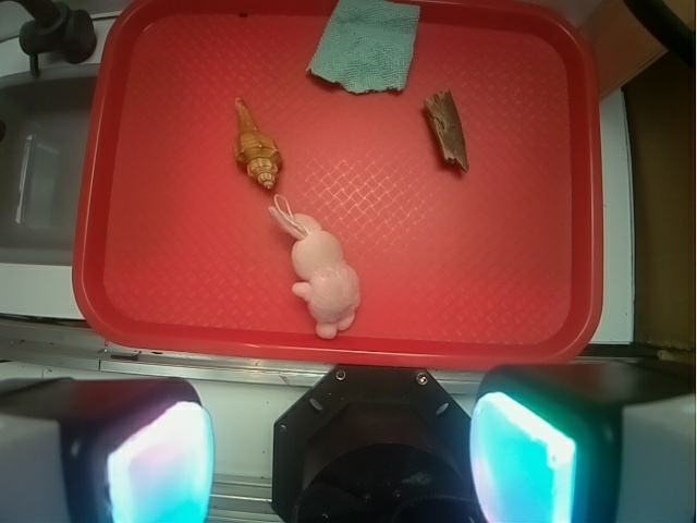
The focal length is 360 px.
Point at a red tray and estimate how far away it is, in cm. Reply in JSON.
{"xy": [163, 283], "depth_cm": 27.8}
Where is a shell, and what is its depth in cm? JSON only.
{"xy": [254, 148], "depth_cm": 25.7}
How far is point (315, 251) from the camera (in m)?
0.243
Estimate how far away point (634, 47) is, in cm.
23.3
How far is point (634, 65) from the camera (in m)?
0.238
